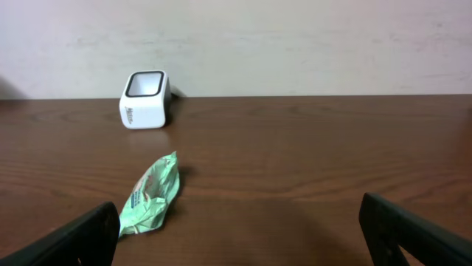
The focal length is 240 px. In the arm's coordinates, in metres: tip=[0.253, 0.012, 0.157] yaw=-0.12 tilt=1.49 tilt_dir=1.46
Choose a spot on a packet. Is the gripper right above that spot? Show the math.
Packet: at (156, 188)
Spot straight below the gripper: below the image
Error right in the image ≈ -0.100 m
Error up in the image ≈ 0.154 m
Image right, in the arm's axes = (cos(yaw), sin(yaw)) = (cos(-0.12), sin(-0.12)) = (0.993, -0.120)
Image up, in the arm's axes = (-sin(yaw), cos(yaw)) = (0.120, 0.993)
Move = error right × image right + error up × image up = -0.100 × (0.993, -0.120) + 0.154 × (0.120, 0.993) = (-0.081, 0.165) m
New position = tip + move = (0.253, 0.012) + (-0.081, 0.165) = (0.172, 0.177) m
Length of the move = √((-0.081)² + 0.165²) = 0.184 m
Lined up (within 0.02 m)? 0.184 ≥ 0.02, so no
